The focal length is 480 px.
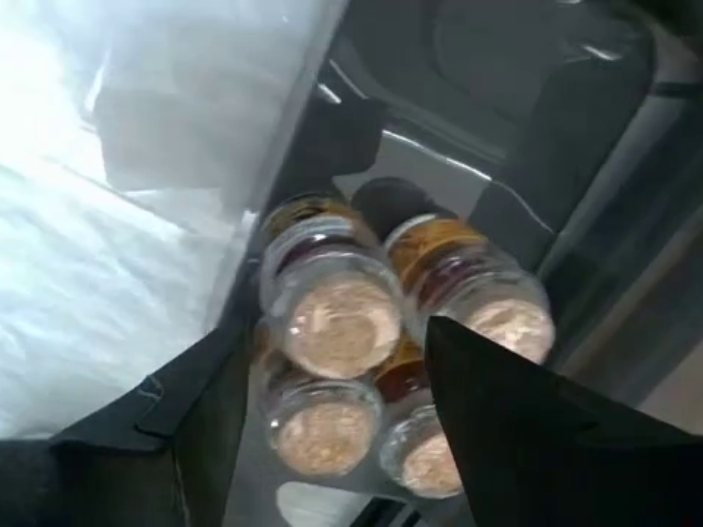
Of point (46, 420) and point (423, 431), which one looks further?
point (46, 420)

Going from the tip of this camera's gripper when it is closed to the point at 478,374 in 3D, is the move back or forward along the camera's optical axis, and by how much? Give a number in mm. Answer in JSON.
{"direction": "back", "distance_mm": 26}

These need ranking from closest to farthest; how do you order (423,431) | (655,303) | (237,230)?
(423,431) < (237,230) < (655,303)

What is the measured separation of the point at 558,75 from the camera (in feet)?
0.582

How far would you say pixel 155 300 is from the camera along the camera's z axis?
0.179m

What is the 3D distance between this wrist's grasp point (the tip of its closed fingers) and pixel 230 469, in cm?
3.8

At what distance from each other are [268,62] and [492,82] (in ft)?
0.259

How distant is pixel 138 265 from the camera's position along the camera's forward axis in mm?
172

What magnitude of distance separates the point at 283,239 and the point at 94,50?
8.4 cm

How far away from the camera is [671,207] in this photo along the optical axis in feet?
0.648

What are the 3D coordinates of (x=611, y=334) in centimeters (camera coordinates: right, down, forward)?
(11.4, 3.1, 22.2)

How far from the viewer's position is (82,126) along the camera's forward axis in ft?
0.487

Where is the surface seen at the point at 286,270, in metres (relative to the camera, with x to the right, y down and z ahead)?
(-0.018, 0.002, 0.132)

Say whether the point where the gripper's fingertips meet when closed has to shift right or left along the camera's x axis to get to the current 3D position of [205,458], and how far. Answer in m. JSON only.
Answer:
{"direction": "left", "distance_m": 0.021}

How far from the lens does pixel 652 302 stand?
0.220m

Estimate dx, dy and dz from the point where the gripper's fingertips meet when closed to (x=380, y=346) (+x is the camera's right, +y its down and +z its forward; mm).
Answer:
(8, 4, 22)

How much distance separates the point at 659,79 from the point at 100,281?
22.0 cm

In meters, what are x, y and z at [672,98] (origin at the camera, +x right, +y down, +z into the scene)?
(0.118, -0.061, 0.188)

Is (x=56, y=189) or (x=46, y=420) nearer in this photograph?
(x=56, y=189)

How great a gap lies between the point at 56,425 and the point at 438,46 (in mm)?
213

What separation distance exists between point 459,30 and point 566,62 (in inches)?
1.66

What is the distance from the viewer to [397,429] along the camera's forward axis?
0.146 metres

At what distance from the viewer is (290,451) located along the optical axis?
5.33 inches

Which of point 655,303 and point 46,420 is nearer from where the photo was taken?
point 46,420

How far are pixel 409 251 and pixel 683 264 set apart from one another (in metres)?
0.131

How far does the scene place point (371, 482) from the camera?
0.238 metres

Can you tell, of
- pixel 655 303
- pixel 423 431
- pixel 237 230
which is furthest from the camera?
pixel 655 303
